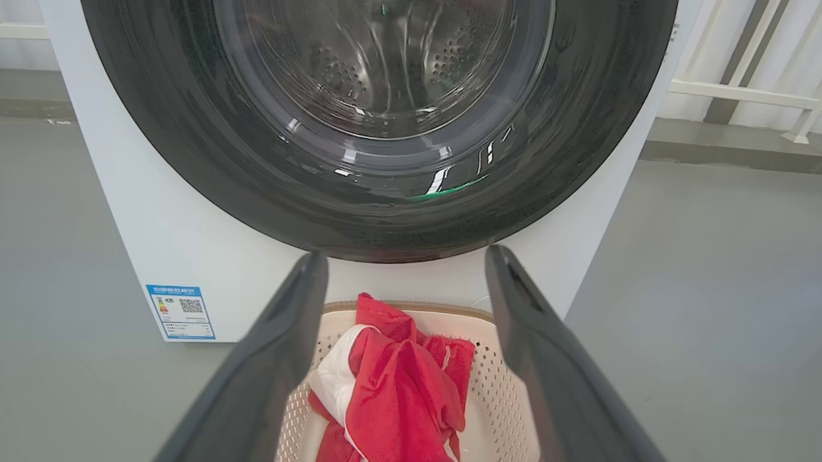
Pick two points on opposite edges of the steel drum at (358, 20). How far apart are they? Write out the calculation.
Physical size ≈ 28.5 cm
Opposite edges: (219, 20), (550, 20)
Size in the image = 550 − 219 = 331 px
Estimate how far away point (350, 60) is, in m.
0.380
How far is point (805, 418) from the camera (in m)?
0.533
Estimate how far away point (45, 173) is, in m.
0.865
